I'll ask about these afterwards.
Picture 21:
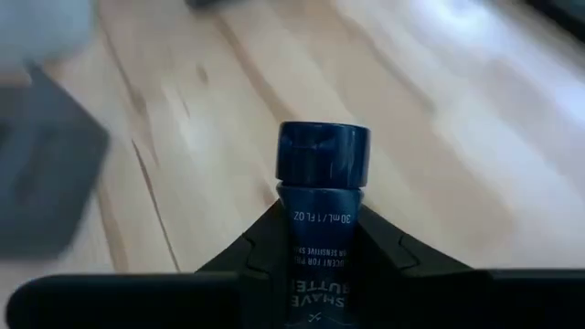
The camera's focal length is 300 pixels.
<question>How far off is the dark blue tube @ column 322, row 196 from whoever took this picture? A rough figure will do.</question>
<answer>8 cm</answer>
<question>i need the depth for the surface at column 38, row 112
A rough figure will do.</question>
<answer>27 cm</answer>
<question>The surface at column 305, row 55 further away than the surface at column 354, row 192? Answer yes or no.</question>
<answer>Yes</answer>
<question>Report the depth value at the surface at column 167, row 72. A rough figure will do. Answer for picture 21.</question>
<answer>29 cm</answer>
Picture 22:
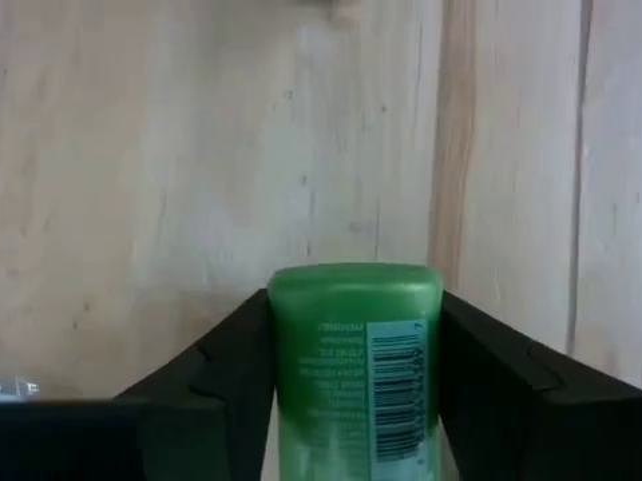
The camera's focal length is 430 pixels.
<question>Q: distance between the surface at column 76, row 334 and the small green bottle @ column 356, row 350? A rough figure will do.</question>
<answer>9 cm</answer>
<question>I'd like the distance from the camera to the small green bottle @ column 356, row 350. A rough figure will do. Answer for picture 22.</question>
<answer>8 cm</answer>
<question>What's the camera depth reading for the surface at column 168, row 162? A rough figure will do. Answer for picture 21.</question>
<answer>25 cm</answer>
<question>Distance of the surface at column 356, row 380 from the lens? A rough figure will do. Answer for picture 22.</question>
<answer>8 cm</answer>
